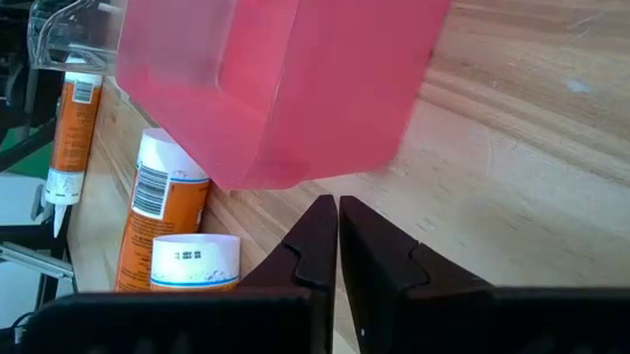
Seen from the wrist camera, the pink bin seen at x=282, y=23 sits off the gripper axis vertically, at 0.044m up.
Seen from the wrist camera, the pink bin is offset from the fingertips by 0.024m left.
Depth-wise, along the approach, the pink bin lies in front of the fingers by 0.135m.
